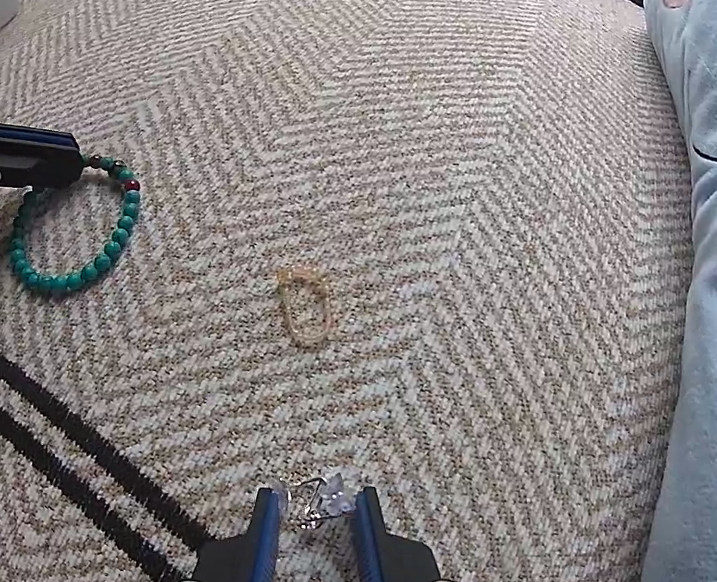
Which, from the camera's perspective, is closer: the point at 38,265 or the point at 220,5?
the point at 38,265

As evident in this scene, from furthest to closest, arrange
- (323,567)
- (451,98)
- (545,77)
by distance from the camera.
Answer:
1. (545,77)
2. (451,98)
3. (323,567)

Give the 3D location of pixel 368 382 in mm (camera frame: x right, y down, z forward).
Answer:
(3, 27, 139)

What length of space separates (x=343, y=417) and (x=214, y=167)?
10.9 centimetres

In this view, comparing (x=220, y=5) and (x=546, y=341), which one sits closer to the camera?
(x=546, y=341)

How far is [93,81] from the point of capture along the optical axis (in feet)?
0.688

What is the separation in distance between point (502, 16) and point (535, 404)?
0.854 ft

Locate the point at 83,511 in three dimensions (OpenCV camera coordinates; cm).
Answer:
(-8.0, 6.1, 11.1)

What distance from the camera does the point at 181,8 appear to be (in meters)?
0.250

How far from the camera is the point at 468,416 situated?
13.7cm

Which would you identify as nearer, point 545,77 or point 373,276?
point 373,276

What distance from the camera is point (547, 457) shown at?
132mm

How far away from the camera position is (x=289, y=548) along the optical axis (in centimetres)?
11.3

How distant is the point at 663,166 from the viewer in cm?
21.3

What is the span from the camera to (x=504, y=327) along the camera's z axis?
0.502ft

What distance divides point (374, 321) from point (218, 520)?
0.076m

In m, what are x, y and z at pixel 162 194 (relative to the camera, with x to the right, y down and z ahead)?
(-0.073, -0.039, 0.169)

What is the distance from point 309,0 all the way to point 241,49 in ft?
0.235

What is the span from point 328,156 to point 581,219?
0.105m

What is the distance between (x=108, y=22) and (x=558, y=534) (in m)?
0.355

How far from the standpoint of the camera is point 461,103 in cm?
21.1

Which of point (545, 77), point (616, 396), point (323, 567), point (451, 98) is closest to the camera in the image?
point (323, 567)

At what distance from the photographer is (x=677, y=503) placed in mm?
101
